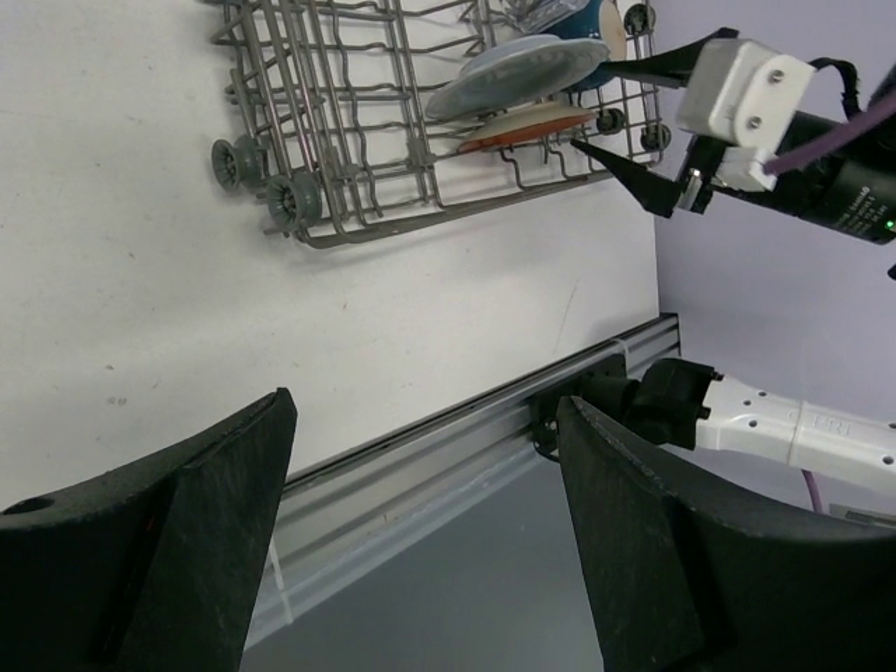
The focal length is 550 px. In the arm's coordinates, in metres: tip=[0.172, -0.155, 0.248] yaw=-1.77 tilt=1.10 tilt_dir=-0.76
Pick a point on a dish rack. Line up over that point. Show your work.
Dish rack: pixel (340, 150)
Spot straight below the gripper: (139, 360)
Offset right in the picture: about 0.135 m
Offset up in the picture: about 0.152 m
Picture right, in the arm's axes = (cos(yaw), sin(yaw)) = (cos(-1.77), sin(-1.77)) = (-0.198, -0.980)
Picture up, in the arm's axes = (-sin(yaw), cos(yaw)) = (0.980, -0.198)
Move = offset right * picture right + offset up * picture up = 0.135 * (-0.198, -0.980) + 0.152 * (0.980, -0.198) = (0.122, -0.162) m
New position = tip + move = (0.172, -0.155) + (0.122, -0.162) = (0.294, -0.317) m
Length of the move = sqrt(0.122^2 + (-0.162)^2) = 0.203 m
Lined up before moving (within 0.02 m)? 0.203 >= 0.02, so no
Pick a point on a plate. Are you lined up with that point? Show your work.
Plate: pixel (529, 73)
Spot straight below the gripper: (139, 360)
Offset right in the picture: about 0.235 m
Offset up in the picture: about 0.212 m
Picture right, in the arm's axes = (cos(yaw), sin(yaw)) = (cos(-1.77), sin(-1.77)) = (-0.198, -0.980)
Picture up, in the arm's axes = (-sin(yaw), cos(yaw)) = (0.980, -0.198)
Move = offset right * picture right + offset up * picture up = 0.235 * (-0.198, -0.980) + 0.212 * (0.980, -0.198) = (0.161, -0.272) m
New position = tip + move = (0.172, -0.155) + (0.161, -0.272) = (0.333, -0.427) m
Length of the move = sqrt(0.161^2 + (-0.272)^2) = 0.316 m
Lined up (within 0.02 m)? 0.316 >= 0.02, so no
